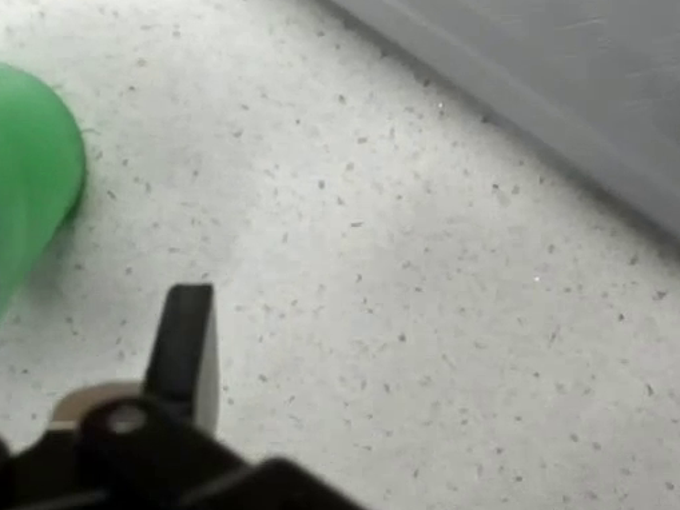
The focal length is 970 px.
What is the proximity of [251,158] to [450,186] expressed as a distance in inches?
2.36

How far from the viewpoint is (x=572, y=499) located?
0.317 meters

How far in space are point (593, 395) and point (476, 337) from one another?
4.1 centimetres

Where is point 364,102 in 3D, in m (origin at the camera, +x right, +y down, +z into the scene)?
(0.007, -0.045, 0.284)

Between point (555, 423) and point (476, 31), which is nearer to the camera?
point (476, 31)

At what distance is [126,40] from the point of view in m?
0.282

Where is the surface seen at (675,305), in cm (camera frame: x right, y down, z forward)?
(10.0, 1.5, 29.7)

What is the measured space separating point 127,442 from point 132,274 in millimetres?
199

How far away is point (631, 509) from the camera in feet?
1.039

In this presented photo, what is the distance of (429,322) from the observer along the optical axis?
30.2cm

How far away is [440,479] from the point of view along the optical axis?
31.7 centimetres

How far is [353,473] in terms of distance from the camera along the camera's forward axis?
31.8 cm

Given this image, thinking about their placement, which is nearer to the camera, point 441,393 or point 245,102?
point 245,102

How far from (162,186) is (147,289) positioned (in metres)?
0.033

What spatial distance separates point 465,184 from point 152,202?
0.310 feet

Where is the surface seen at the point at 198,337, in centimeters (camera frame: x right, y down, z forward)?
(-2.0, 1.2, 14.0)

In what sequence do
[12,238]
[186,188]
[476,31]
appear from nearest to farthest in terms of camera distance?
[12,238], [476,31], [186,188]

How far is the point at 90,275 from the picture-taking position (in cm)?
30.3

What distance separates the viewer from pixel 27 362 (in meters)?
0.312

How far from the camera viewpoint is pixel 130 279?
30.3cm

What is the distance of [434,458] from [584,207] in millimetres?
92

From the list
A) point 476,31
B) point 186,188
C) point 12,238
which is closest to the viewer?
point 12,238
